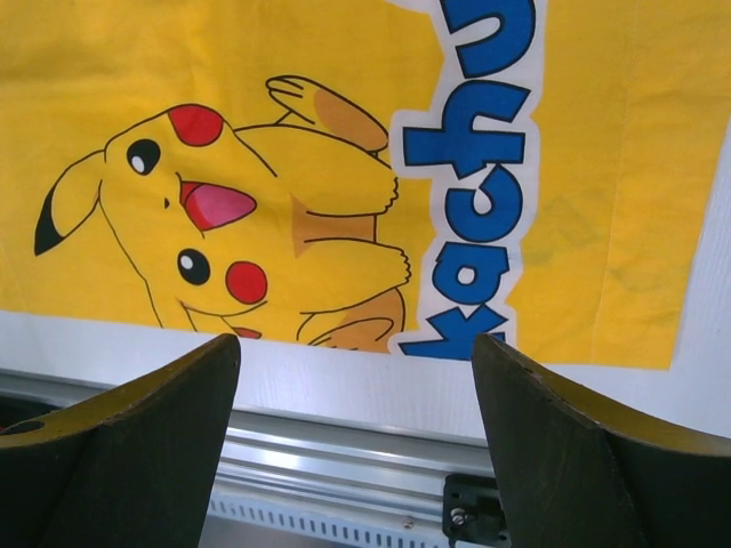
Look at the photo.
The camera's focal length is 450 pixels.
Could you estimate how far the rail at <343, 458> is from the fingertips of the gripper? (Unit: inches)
~11.1 inches.
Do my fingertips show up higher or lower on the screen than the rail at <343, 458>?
Higher.
